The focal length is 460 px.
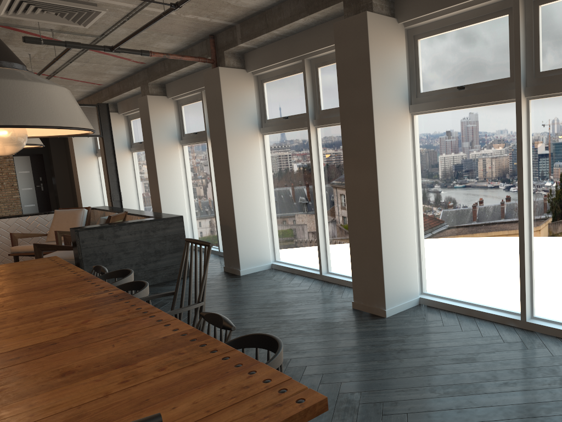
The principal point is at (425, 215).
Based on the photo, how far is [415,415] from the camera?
2.58 m

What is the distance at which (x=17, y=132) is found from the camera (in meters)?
1.03

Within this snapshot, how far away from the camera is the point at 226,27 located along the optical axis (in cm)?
553

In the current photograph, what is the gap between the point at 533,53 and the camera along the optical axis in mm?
3459

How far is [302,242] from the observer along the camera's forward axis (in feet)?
19.5

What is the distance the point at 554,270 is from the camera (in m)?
3.59

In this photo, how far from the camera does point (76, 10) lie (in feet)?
11.7

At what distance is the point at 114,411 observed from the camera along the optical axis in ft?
4.22

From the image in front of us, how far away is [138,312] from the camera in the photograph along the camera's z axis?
2161 mm

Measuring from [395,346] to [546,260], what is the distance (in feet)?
4.47

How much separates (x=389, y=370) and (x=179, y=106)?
6939 mm

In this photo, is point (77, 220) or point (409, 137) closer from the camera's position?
point (409, 137)

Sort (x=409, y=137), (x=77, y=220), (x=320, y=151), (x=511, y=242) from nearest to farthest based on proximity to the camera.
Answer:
1. (x=511, y=242)
2. (x=409, y=137)
3. (x=320, y=151)
4. (x=77, y=220)

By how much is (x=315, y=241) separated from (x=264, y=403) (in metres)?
4.56

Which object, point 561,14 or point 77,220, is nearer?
point 561,14

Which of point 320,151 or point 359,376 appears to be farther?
point 320,151

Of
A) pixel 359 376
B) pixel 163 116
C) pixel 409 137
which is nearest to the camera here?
pixel 359 376

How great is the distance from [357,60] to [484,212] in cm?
173

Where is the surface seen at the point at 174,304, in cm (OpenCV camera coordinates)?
(-151, 53, 275)

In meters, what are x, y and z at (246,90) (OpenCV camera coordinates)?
(-2.35, -1.63, 5.96)

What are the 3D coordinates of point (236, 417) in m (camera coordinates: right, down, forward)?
(-0.50, 0.54, 1.22)

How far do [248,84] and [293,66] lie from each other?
841 millimetres

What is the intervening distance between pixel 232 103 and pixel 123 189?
5.71m
